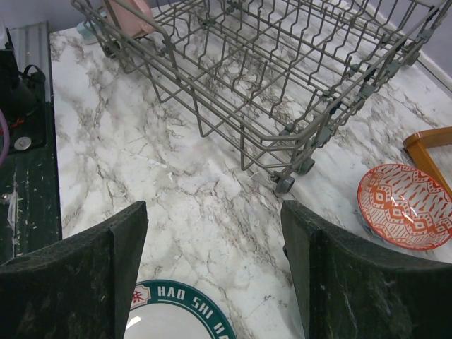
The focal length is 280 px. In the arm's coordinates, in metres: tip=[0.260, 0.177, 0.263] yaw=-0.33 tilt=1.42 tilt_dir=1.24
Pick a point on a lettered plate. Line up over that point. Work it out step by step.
Lettered plate: pixel (168, 308)
Spot straight below the gripper: (225, 283)
Offset right in the picture ≈ -0.070 m
Offset up in the picture ≈ -0.030 m
Picture right, in the arm's axes = (cos(yaw), sin(yaw)) = (cos(-0.33), sin(-0.33)) = (0.946, -0.324)
Picture up, in the arm's axes = (-sin(yaw), cos(yaw)) = (0.324, 0.946)
Move = offset right × picture right + offset up × picture up = -0.070 × (0.946, -0.324) + (-0.030) × (0.324, 0.946) = (-0.076, -0.006) m
New position = tip + move = (0.260, 0.177) + (-0.076, -0.006) = (0.184, 0.171) m
Distance to move = √((-0.076)² + (-0.006)²) = 0.076 m
Already lined up (within 0.02 m)? 0.076 ≥ 0.02, so no
